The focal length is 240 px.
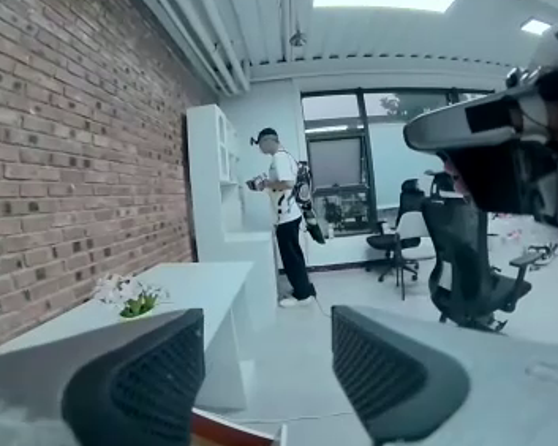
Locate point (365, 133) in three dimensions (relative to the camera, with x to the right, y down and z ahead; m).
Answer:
(1.218, -1.206, 3.051)

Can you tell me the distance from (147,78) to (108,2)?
20.97 inches

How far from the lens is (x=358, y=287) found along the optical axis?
2.44 meters

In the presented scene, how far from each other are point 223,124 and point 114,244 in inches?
55.45

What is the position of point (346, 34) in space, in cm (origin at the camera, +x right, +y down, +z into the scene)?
(79.7, -207.3, 211.7)

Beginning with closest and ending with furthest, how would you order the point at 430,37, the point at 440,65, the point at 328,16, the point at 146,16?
the point at 146,16, the point at 328,16, the point at 430,37, the point at 440,65

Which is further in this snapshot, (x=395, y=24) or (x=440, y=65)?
(x=440, y=65)

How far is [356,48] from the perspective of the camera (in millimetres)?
2405

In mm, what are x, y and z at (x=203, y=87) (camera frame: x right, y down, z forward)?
(-834, -1477, 2276)

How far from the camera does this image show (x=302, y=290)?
7.408ft

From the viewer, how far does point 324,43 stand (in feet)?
7.51

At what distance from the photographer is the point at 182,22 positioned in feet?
4.42

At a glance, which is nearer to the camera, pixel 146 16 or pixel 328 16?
pixel 146 16

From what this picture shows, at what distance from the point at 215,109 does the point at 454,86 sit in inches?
130.14

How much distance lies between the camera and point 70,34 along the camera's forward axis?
1.940 ft

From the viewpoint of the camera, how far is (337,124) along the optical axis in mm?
3066

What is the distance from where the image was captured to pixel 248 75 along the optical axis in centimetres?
264.6

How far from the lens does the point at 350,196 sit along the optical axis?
3.19 metres

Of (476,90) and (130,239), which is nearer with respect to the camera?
(130,239)

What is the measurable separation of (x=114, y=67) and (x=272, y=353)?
201.2 cm

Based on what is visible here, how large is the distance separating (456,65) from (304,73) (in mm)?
2261

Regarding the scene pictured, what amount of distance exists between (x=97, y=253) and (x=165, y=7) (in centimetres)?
161.9

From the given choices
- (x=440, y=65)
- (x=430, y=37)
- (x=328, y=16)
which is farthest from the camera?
(x=440, y=65)
